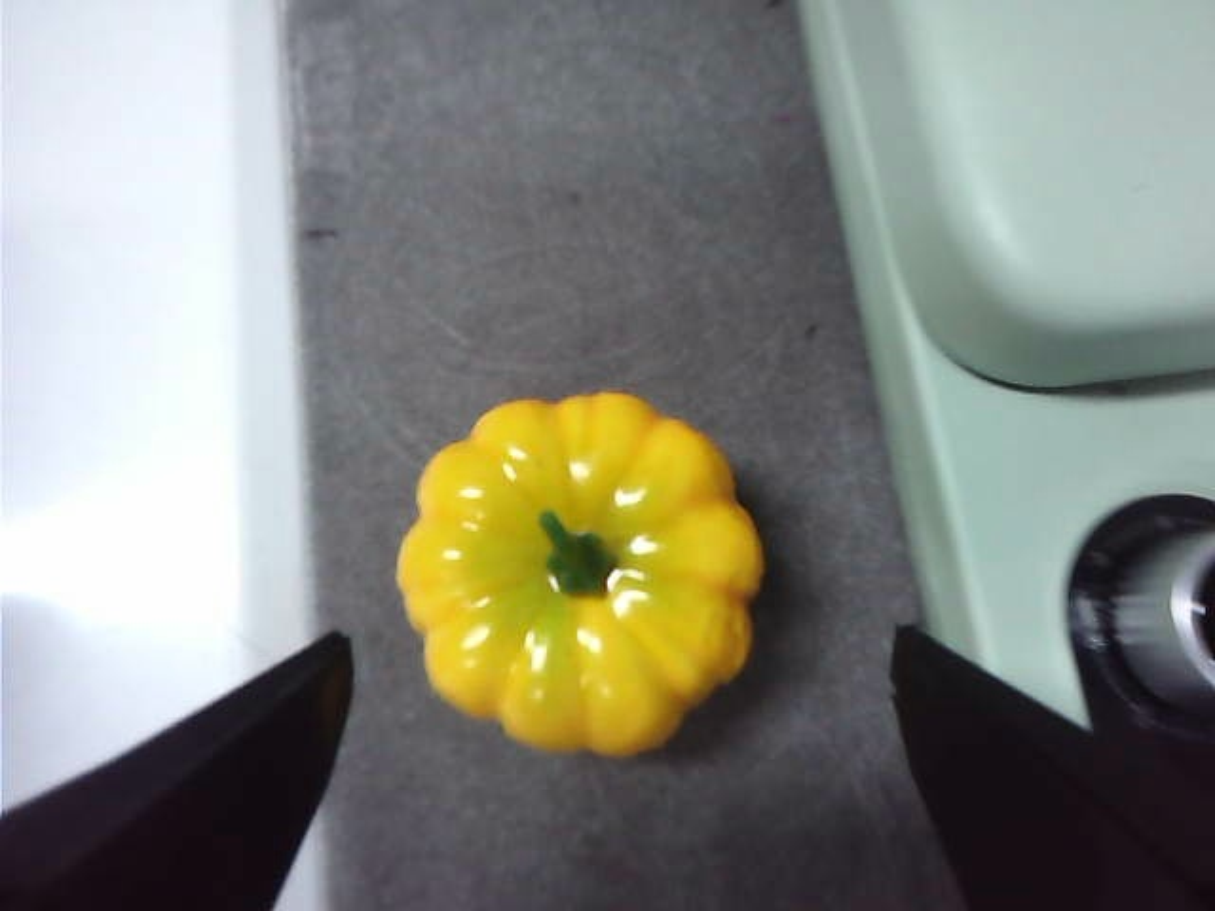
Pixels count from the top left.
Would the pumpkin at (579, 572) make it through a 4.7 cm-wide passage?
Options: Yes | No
No
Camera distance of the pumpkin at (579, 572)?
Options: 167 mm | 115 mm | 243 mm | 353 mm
167 mm
